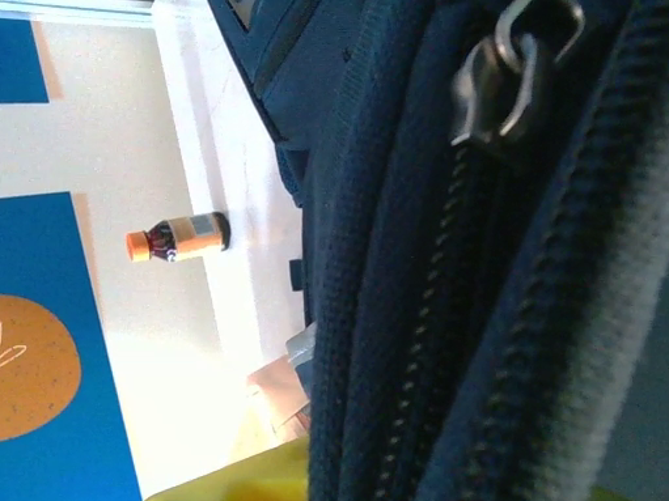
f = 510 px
Horizontal side of the fingertips where the zipper slider at (509, 71) appears: right
Vertical direction of the zipper slider at (509, 71) from the backpack at (398, 347) in the frame: up
To reach the zipper slider at (509, 71), the backpack at (398, 347) would have to move horizontally in the image, toward the right.
